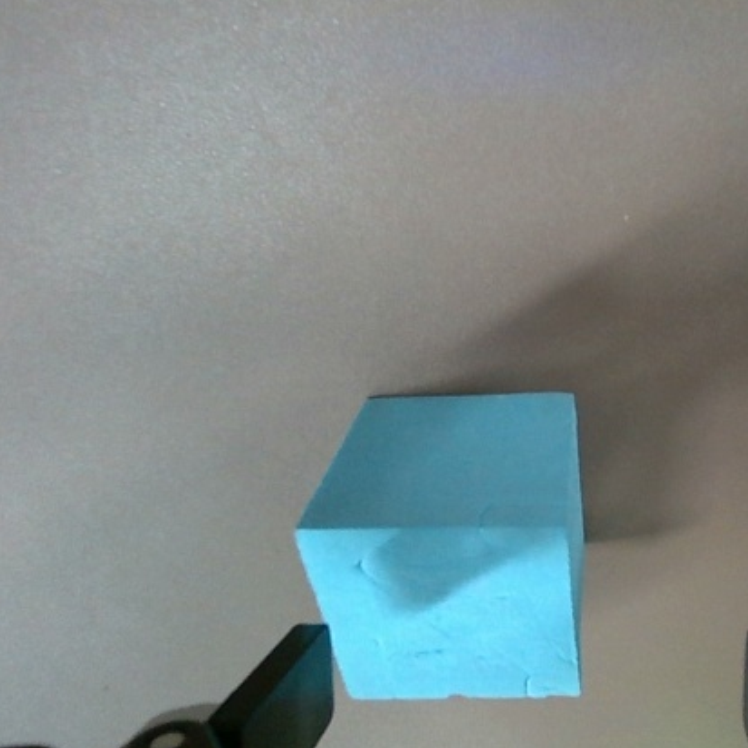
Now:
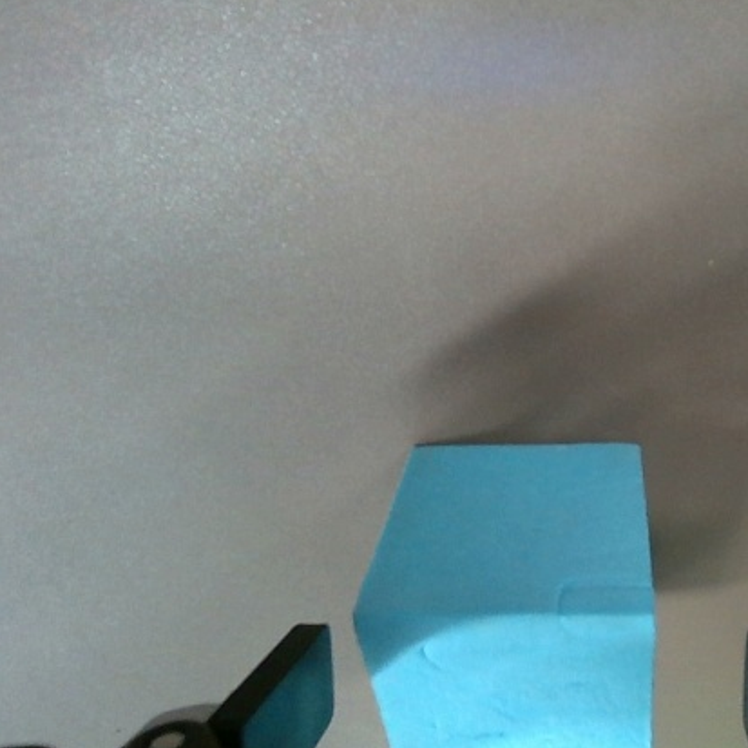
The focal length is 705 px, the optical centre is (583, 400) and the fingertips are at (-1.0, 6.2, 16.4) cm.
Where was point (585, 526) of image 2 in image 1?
[514, 458]
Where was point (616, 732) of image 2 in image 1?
[544, 649]
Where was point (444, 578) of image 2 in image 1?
[381, 502]
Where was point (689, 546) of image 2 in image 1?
[628, 495]
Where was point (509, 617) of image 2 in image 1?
[435, 532]
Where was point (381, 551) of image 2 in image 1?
[326, 481]
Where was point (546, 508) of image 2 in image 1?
[480, 445]
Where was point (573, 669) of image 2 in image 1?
[497, 583]
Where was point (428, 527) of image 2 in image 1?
[371, 462]
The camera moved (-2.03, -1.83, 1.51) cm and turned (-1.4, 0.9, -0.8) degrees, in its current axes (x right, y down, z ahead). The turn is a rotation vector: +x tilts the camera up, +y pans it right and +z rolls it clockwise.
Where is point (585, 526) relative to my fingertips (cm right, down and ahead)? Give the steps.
Same point in image 1: (514, 458)
Lens distortion: small
Corrected for the turn = (514, 458) rotated by (1.4, -0.9, 0.8) degrees = (502, 440)
Disparity in y = 440 - 526 = -86 px
Pixels from centre = 440 - 400 = 40 px
Depth = (focal length * move down - pixels from centre * move ahead) / disparity = (705 * (-1.83) - 40 * 1.51) / (-86) = (-1290.15 - 60.4) / (-86) = -1350.55 / (-86) = 15.7 cm
Right of the camera = (x - centre x) * depth / focal length = (585 - 583) * 15.7 / 705 = 0.0 cm
Down from the camera = (y - centre y) * depth / focal length = (526 - 400) * 15.7 / 705 = 2.8 cm
Offset = (right, down, depth) - fingertips = (0.0, 2.8, 15.7) - (-1.0, 6.2, 16.4) = (1.0, -3.4, -0.7) cm
Between the fingers? no
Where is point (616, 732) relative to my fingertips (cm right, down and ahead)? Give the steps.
Same point in image 1: (544, 649)
Lens distortion: small
Corrected for the turn = (544, 649) rotated by (1.4, -0.9, 0.8) degrees = (530, 629)
Disparity in y = 629 - 732 = -103 px
Pixels from centre = 629 - 400 = 229 px
Depth = (focal length * move down - pixels from centre * move ahead) / disparity = (705 * (-1.83) - 229 * 1.51) / (-103) = (-1290.15 - 345.79) / (-103) = -1635.94 / (-103) = 15.9 cm
Right of the camera = (x - centre x) * depth / focal length = (616 - 583) * 15.9 / 705 = 0.7 cm
Down from the camera = (y - centre y) * depth / focal length = (732 - 400) * 15.9 / 705 = 7.5 cm
Offset = (right, down, depth) - fingertips = (0.7, 7.5, 15.9) - (-1.0, 6.2, 16.4) = (1.7, 1.3, -0.5) cm
Between the fingers? maybe
